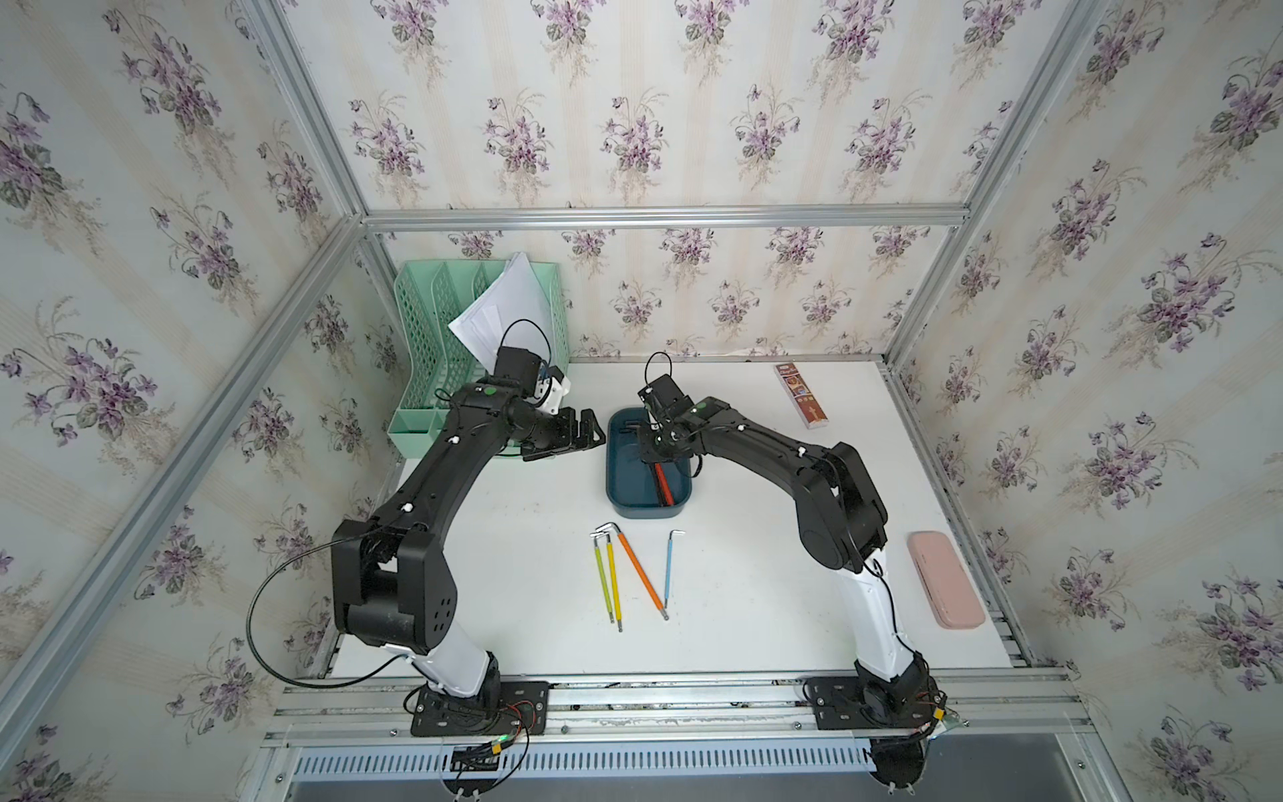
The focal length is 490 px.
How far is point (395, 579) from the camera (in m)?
0.480
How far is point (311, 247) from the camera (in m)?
0.848
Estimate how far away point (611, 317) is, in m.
1.181
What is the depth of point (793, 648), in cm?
82.0
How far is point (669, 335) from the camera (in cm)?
123.0
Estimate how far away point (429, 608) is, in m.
0.453
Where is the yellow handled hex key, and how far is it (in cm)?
(613, 569), 88.8 cm
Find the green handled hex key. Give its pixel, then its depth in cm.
(594, 537), 92.8 cm
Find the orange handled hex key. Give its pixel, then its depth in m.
(624, 541), 0.922 m
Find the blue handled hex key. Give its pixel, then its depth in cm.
(669, 543), 92.5 cm
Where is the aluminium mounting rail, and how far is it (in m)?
(629, 711), 0.758 m
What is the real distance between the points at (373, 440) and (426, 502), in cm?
64.2
